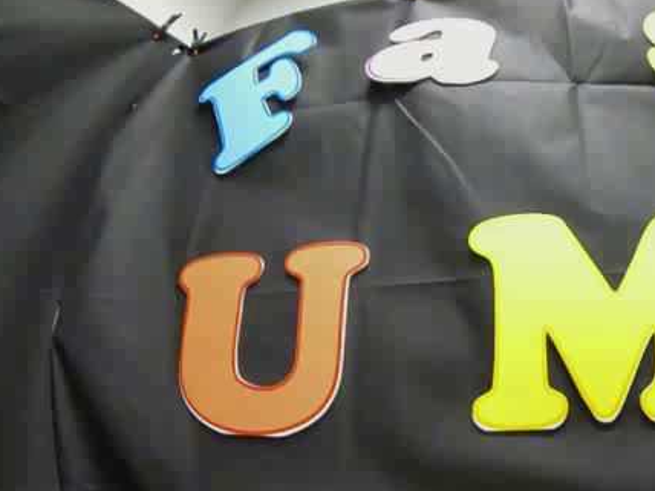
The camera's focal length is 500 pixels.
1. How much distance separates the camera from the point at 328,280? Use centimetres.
62.7
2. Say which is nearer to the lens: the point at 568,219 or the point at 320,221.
point at 568,219
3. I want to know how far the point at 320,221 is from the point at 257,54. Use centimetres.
46.1
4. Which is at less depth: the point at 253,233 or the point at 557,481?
point at 557,481
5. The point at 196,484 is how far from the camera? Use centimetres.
59.3
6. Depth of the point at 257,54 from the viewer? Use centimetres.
88.1
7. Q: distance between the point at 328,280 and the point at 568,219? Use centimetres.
31.0
